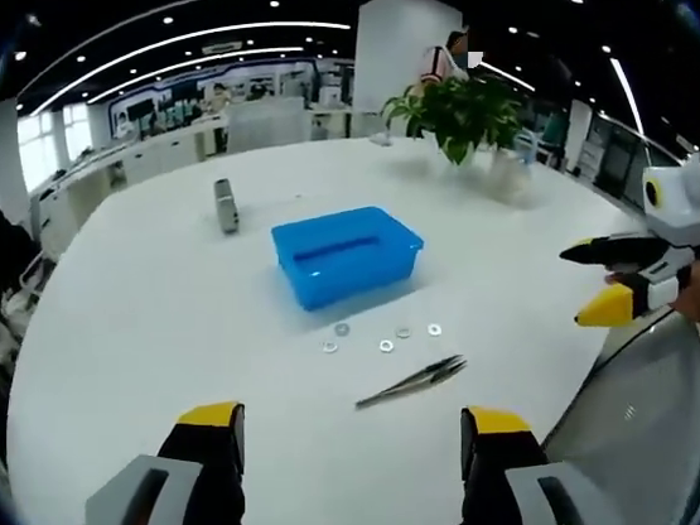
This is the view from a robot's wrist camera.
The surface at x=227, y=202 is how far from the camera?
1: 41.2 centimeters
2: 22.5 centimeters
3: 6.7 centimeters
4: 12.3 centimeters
1: 41.2 centimeters
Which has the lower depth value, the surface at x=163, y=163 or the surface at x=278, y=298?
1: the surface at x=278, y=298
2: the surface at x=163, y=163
1: the surface at x=278, y=298
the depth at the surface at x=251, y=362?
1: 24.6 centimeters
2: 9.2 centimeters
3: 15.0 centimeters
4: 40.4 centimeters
1: 24.6 centimeters
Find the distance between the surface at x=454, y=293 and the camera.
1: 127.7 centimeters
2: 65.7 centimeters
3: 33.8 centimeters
3: 33.8 centimeters
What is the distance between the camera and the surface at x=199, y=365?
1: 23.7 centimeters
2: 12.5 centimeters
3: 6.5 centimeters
1: 23.7 centimeters
